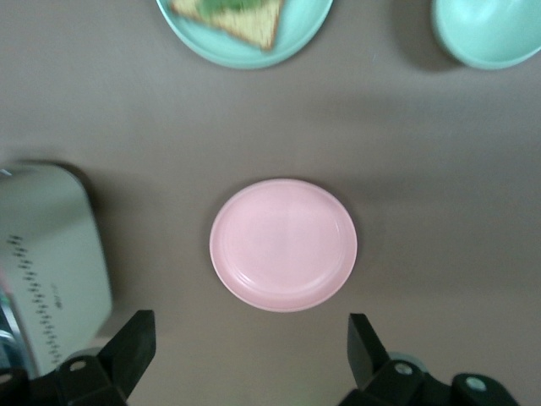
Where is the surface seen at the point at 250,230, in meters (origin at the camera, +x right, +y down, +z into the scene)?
(-0.031, 0.033, 0.457)

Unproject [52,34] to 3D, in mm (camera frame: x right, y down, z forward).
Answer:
(-256, -200, 377)

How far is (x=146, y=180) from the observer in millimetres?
436

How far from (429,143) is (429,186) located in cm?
5.8

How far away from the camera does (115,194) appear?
1.456ft

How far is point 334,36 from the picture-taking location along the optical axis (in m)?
0.376

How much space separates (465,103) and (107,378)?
0.451 metres

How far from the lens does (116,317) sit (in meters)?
0.514

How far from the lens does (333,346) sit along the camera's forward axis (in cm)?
52.9

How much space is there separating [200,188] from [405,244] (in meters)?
0.297

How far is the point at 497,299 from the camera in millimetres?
494

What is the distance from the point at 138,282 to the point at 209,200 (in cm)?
17.4

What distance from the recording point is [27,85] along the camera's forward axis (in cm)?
39.6

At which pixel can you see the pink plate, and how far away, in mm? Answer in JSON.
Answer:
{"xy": [284, 245], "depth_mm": 464}

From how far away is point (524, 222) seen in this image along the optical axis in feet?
1.480

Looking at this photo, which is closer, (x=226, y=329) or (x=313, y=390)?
(x=226, y=329)

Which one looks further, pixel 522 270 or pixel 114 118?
pixel 522 270

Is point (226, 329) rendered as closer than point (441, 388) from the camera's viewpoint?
No
